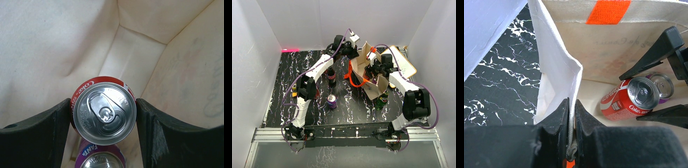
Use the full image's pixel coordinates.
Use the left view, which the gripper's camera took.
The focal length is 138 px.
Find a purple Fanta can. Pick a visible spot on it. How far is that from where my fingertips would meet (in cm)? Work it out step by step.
Where the fingertips would meet: pixel (104, 100), depth: about 14.9 cm
Purple Fanta can: pixel (101, 159), depth: about 15.6 cm
Ahead = object depth - fingertip depth = 15.6 - 14.9 = 0.7 cm
Right of the fingertips: about -0.4 cm
Down from the fingertips: about 6.8 cm
Straight-line distance = sqrt(ahead^2 + right^2 + down^2) = sqrt(0.7^2 + (-0.4)^2 + 6.8^2) = 6.8 cm
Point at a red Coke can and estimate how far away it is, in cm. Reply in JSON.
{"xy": [105, 112], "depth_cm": 11.7}
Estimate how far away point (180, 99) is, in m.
0.15
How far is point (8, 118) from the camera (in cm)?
13.8
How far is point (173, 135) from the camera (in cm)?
6.3
